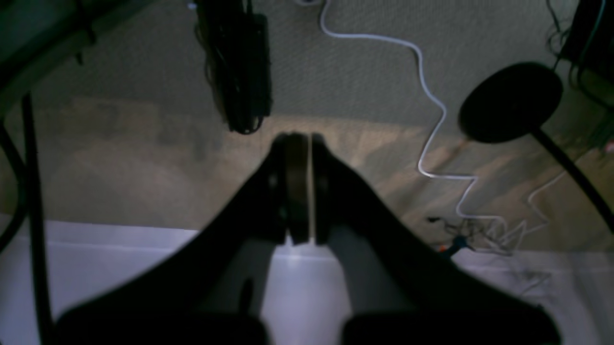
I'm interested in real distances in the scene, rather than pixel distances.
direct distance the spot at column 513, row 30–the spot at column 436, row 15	7 cm.
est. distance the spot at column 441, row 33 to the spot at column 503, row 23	5 cm.
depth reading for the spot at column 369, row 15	19 cm.
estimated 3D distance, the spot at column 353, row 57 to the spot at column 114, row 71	20 cm.
